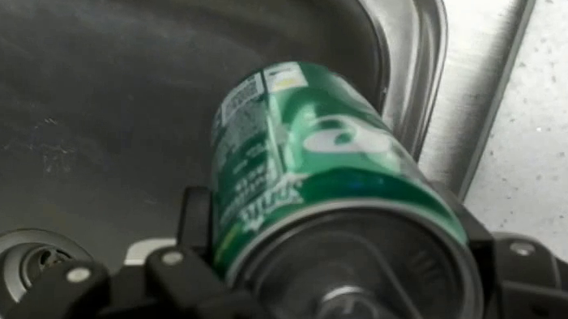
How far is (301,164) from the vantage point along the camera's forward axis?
0.455ft

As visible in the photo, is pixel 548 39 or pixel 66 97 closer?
pixel 548 39

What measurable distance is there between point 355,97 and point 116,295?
0.328ft

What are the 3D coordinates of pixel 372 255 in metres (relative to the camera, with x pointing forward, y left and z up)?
(0.135, -0.019, -0.021)

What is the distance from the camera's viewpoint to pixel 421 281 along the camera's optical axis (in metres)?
0.139

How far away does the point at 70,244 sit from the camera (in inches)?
16.84

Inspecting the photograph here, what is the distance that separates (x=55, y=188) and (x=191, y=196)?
0.293 metres

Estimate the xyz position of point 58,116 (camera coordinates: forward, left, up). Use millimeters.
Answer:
(394, 155, 30)

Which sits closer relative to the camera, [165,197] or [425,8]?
[425,8]

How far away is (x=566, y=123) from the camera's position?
0.307 metres

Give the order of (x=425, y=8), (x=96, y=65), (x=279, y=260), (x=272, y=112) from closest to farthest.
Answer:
1. (x=279, y=260)
2. (x=272, y=112)
3. (x=425, y=8)
4. (x=96, y=65)

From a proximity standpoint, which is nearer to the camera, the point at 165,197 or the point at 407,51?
the point at 407,51

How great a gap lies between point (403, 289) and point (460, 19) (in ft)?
0.573

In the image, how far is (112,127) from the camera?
1.309ft

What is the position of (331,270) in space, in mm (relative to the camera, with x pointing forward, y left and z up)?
(135, -10, -25)

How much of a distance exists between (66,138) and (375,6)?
0.234 m

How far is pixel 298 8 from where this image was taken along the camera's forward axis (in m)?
0.379

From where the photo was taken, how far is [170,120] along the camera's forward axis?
0.400 meters

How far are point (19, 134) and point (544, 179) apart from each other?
12.72 inches

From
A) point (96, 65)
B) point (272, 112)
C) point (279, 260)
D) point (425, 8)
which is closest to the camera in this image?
point (279, 260)

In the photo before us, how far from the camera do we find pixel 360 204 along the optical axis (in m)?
0.127

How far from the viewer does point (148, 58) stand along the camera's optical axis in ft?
1.267

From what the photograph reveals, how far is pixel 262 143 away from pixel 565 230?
0.226 metres
